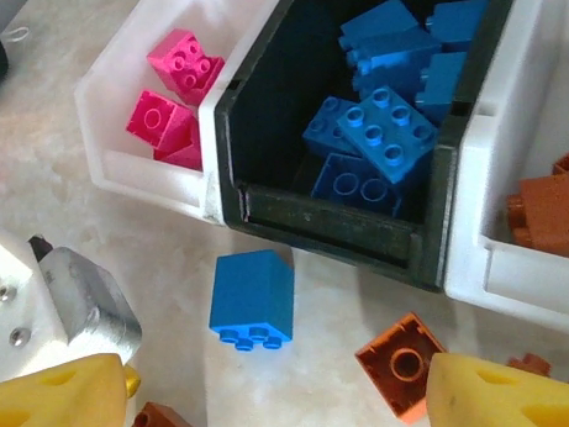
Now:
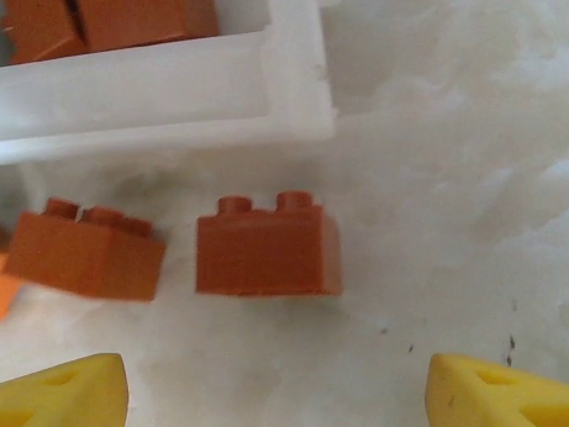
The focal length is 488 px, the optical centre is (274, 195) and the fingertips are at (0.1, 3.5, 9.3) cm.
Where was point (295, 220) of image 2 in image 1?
out of view
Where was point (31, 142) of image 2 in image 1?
[518, 304]
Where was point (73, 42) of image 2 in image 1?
out of view
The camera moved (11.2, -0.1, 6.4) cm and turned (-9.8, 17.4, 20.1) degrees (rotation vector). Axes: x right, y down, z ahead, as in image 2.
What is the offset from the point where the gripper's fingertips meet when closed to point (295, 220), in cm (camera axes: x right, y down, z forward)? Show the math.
Same point in image 1: out of view, so can't triangulate
Depth by eye ≈ 11.4 cm
Right of the camera = (x - centre x) × depth / focal length = (295 - 274) × 11.4 / 488 = 0.5 cm
Down from the camera = (y - centre y) × depth / focal length = (220 - 195) × 11.4 / 488 = 0.6 cm
From the fingertips = (right, down, depth) - fingertips = (0.5, 0.6, 11.4) - (0.1, 3.5, 9.3) = (0.4, -2.9, 2.1) cm
Is that point where the fingertips would close? no
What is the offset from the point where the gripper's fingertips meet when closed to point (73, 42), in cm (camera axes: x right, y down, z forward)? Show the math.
Same point in image 1: out of view, so can't triangulate
Depth by eye ≈ 14.4 cm
Right of the camera = (x - centre x) × depth / focal length = (73 - 274) × 14.4 / 488 = -5.9 cm
Down from the camera = (y - centre y) × depth / focal length = (42 - 195) × 14.4 / 488 = -4.5 cm
From the fingertips = (right, down, depth) - fingertips = (-5.9, -4.5, 14.4) - (0.1, 3.5, 9.3) = (-6.0, -8.0, 5.1) cm
Is that point where the fingertips would close? no
